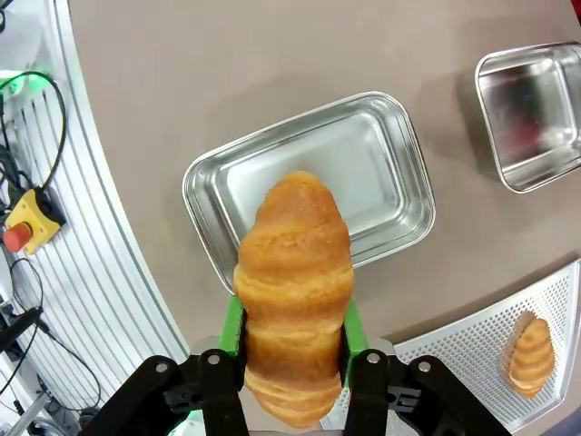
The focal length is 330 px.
How much distance separates the camera from the croissant located at (292, 273)? Tell me briefly. I'd estimate 11.4 cm.
What's the depth to point (408, 65)? Tell me briefly. Close to 27.1 cm.
how far past point (210, 256) is point (241, 202), depth-wise
Tell me briefly. 4.6 cm, approximately.
Distance, the croissant located at (292, 273) to point (212, 157)? Tell me briefly. Around 15.8 cm.
how far away is point (210, 256) from point (401, 212)
Tell me briefly. Around 17.5 cm.
